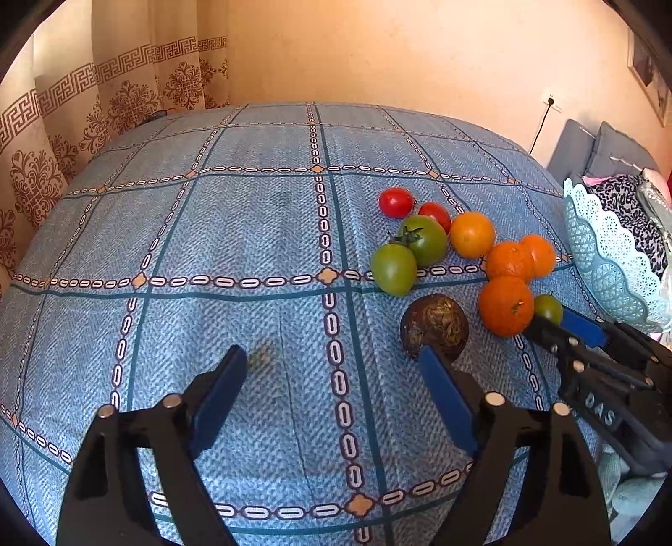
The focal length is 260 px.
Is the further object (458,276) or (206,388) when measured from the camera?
(458,276)

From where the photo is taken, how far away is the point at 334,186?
0.220m

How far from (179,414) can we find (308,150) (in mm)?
267

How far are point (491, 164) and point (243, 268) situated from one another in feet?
1.142

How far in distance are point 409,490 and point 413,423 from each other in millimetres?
37

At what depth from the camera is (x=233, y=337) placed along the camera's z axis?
0.131 metres

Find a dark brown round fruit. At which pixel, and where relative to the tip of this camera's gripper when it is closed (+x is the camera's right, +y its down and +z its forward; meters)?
[435, 326], offset (0.052, -0.010, -0.008)

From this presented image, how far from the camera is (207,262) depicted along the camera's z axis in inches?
6.12

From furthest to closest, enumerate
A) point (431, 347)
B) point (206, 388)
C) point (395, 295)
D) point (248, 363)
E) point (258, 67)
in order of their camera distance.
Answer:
point (258, 67) > point (395, 295) > point (248, 363) > point (431, 347) > point (206, 388)

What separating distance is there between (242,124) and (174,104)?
1.443 ft

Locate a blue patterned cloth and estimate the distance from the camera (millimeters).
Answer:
[252,234], 177 millimeters

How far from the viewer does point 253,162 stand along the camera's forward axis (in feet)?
0.770

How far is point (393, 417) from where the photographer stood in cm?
11.3

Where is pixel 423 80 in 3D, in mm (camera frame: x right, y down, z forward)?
(378, -822, 790)

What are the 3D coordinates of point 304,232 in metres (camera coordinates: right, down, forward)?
(-0.021, -0.033, 0.184)

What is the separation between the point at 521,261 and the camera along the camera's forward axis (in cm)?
14.7

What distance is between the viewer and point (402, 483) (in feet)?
0.299

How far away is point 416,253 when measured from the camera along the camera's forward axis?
0.157 meters

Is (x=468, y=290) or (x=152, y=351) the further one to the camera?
(x=468, y=290)
